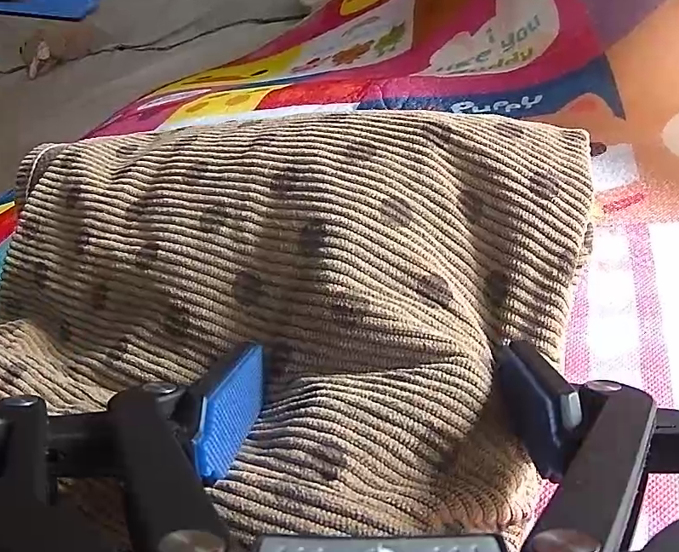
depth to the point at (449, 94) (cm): 45
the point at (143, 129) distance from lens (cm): 53
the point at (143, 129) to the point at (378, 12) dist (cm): 39
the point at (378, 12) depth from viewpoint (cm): 77
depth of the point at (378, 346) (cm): 13
